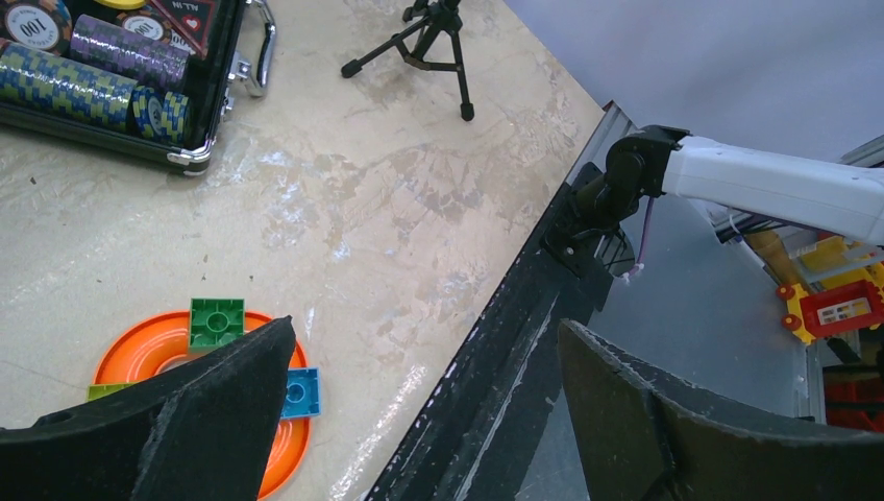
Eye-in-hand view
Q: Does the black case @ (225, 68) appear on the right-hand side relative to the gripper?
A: no
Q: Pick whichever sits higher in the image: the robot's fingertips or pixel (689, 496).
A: the robot's fingertips
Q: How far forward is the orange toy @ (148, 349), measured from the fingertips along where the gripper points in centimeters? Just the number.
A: 6
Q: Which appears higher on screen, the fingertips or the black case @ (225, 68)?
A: the black case @ (225, 68)
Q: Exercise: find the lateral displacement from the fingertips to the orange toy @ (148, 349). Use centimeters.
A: left by 18
